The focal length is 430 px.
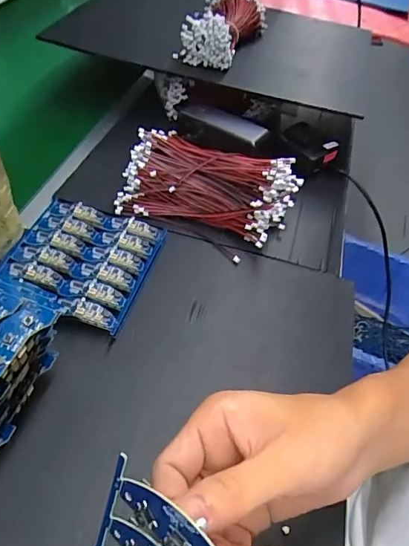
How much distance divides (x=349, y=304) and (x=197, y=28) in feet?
1.373

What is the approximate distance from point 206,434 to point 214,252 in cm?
32.3

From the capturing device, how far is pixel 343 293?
487 millimetres

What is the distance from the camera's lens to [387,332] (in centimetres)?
142.1

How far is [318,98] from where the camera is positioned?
0.726 meters

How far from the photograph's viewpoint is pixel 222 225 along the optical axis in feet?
1.751

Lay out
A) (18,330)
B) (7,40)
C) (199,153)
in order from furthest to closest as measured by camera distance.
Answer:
(7,40)
(199,153)
(18,330)

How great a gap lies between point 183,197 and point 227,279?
12.5cm

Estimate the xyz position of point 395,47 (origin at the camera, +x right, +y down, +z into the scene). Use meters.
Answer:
(0.356, -0.418, 0.855)

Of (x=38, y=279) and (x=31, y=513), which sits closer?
(x=31, y=513)

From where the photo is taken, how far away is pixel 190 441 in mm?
207

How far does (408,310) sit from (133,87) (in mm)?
1080

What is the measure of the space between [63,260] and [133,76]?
0.334m

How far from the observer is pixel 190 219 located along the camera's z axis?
0.541m

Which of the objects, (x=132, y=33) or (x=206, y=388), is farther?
(x=132, y=33)

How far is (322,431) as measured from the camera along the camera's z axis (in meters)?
0.205

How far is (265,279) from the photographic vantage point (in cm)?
49.4

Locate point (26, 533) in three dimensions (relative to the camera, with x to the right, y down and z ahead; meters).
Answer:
(-0.123, 0.180, 0.285)

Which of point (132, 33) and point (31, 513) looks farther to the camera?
point (132, 33)

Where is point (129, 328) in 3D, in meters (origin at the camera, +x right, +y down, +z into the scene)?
(-0.072, 0.054, 0.412)

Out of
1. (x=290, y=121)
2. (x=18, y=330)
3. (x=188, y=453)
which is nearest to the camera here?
(x=188, y=453)

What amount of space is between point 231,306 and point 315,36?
1.706 feet

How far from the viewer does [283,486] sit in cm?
18.5
